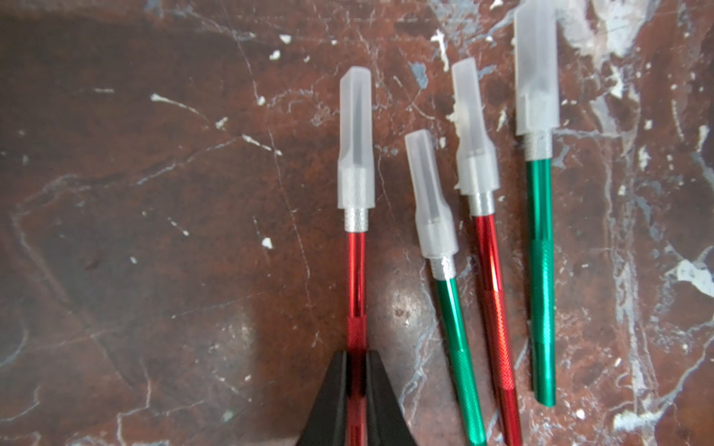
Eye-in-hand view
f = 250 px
I'd like to know the distance between the red capped knife located at (356,285) and point (314,160). Answer: 4.5 cm.
distance camera the red capped knife located at (356,285) Answer: 9.1 cm.
Guess how far point (159,85) is from the lens. Answer: 8.0 cm.
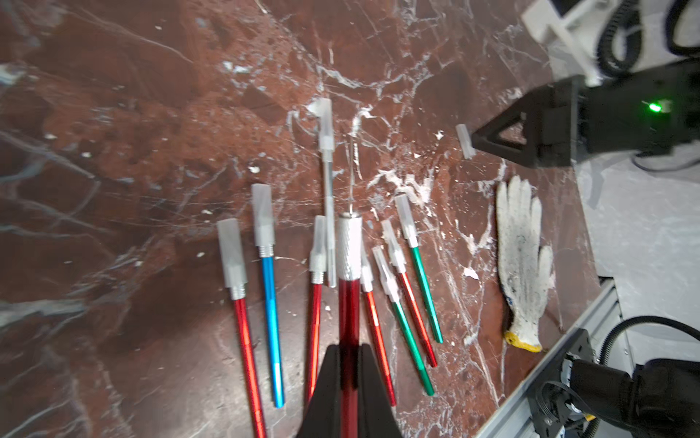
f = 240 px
I'd like to know the distance between point (259,184) and the stiff red knife located at (348,299). Answer: 12.6 cm.
distance camera point (185,213) Answer: 15.4 cm.
Guess how far the stiff red knife located at (348,299) is from the lens. Answer: 8.3 cm.
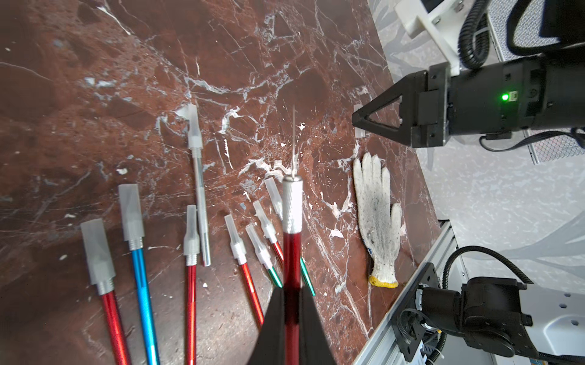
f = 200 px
I'd like to know the distance between the capped knives located at (139,268) and the red-handled carving knife located at (292,249). Answer: 14.0 cm.
distance camera the red-handled carving knife located at (292,249) Answer: 8.3 cm.
Guess how far the capped knives located at (139,268) is from the lens. Answer: 15.4 cm.
